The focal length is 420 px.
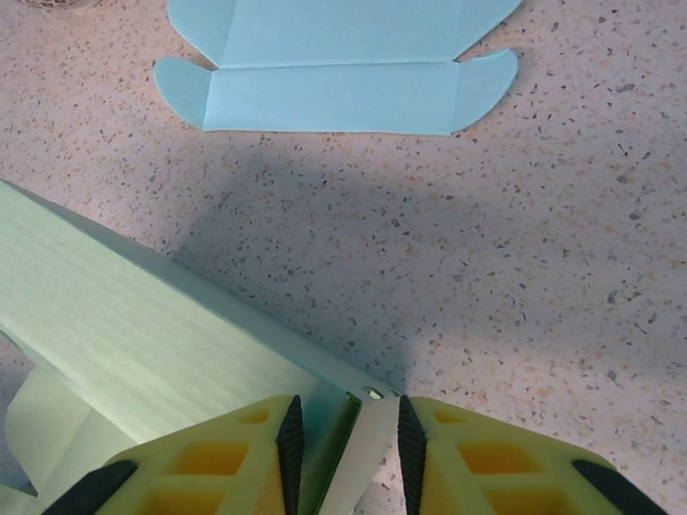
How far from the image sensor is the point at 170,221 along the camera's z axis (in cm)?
24.5

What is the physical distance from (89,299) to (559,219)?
0.602 feet

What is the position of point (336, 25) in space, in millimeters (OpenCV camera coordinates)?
(-5, -136, 239)

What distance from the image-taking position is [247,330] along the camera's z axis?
0.108 m

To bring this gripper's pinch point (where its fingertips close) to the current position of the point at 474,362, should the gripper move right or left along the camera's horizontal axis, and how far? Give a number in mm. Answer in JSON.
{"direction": "right", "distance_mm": 55}

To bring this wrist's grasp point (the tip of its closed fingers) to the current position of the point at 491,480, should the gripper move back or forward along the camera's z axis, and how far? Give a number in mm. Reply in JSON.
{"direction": "back", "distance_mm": 35}

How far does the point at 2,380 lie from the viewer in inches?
10.02

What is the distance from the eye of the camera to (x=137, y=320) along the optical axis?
0.376 ft

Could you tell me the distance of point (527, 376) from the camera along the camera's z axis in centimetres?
17.6

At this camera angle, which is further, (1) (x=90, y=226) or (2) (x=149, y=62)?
(2) (x=149, y=62)

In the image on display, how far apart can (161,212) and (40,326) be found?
5.40 inches

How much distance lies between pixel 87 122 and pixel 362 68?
0.193m

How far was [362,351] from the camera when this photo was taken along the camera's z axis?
198mm

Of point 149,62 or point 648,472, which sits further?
point 149,62

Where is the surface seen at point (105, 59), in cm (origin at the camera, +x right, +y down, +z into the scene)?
(-16.8, -14.2, 29.1)

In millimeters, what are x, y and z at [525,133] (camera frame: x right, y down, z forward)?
(85, -61, 198)

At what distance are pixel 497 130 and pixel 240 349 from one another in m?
0.163

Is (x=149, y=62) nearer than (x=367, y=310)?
No

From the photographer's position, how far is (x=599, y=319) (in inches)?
6.80

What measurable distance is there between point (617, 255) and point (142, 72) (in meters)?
0.298

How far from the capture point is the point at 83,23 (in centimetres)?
30.6

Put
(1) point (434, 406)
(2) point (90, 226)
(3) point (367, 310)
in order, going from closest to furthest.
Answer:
(1) point (434, 406) < (2) point (90, 226) < (3) point (367, 310)

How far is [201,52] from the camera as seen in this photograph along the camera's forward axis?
0.835 feet

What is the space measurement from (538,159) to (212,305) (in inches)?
6.22

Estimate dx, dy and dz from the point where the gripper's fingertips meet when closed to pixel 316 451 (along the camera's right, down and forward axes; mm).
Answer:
(-8, 7, -1)

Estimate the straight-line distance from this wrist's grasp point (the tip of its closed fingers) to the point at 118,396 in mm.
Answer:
62

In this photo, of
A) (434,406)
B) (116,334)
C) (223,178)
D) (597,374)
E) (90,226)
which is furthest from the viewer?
(223,178)
